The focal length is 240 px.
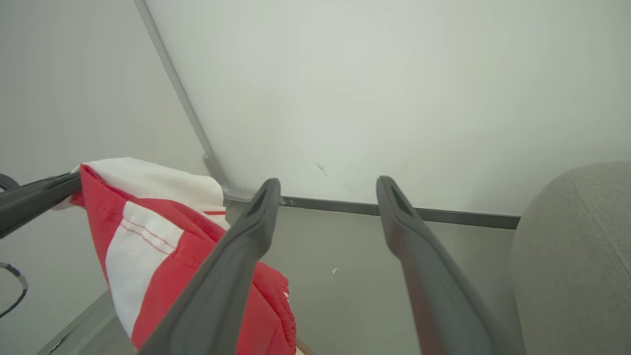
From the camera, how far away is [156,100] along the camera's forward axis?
0.750 meters

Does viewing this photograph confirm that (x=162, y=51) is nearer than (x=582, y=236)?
No

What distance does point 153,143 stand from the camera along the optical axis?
74.8 centimetres

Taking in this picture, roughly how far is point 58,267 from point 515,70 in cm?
109.7

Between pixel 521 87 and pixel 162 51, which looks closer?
pixel 521 87

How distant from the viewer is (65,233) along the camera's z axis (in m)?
0.565

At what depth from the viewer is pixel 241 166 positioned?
3.055ft

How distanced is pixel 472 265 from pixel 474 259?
0.064 feet

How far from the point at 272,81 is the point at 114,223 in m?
0.607

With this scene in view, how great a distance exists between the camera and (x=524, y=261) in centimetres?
38.9

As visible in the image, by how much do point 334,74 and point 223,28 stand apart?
335 millimetres

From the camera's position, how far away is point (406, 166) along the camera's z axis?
673mm

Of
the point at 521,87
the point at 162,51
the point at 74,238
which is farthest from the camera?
the point at 162,51

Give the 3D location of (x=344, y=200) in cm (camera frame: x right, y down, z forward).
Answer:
(10.1, 8.6, 83.6)

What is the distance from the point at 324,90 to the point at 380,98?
14.7 centimetres

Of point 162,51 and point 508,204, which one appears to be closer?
point 508,204

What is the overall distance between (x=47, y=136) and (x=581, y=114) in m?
1.144

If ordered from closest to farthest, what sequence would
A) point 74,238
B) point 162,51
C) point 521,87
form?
point 521,87, point 74,238, point 162,51

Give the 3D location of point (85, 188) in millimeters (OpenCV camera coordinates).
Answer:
(-150, 9, 154)

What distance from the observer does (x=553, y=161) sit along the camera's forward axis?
52.5 centimetres

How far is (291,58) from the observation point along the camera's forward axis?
0.626m

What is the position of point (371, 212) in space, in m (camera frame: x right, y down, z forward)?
(0.190, 0.123, 0.810)

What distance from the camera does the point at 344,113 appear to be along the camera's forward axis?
65.4cm
